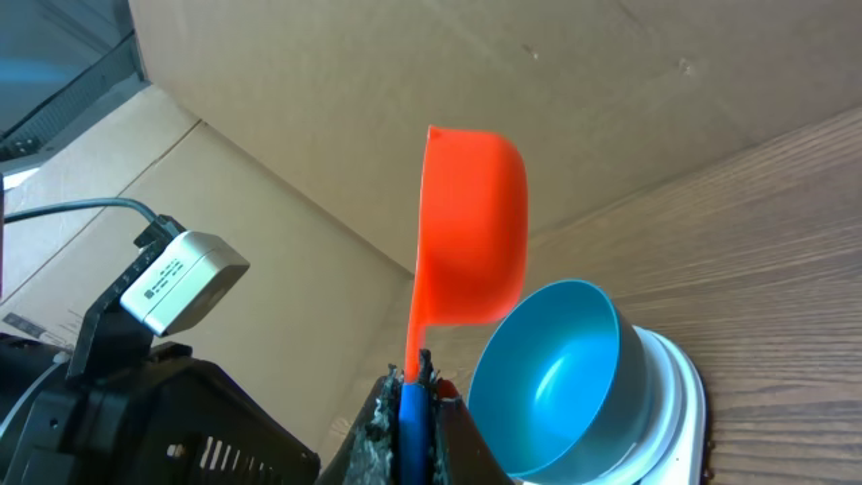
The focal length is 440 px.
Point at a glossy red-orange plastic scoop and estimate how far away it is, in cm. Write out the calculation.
Position in the image: (472, 257)
Edge pixels: (417, 254), (524, 264)
Size in pixels = √((524 − 417)² + (264 − 254)²) = 107 px
Actual size ≈ 2.5 cm
Depth = focal length × actual size / size in pixels = 440 × 2.5 / 107 = 10.3 cm
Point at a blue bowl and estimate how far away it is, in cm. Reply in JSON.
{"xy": [558, 402], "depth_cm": 39.7}
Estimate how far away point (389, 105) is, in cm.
61.9
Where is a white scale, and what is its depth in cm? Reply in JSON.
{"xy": [663, 458], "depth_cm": 30.2}
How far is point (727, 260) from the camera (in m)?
0.382
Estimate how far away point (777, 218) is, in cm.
36.6
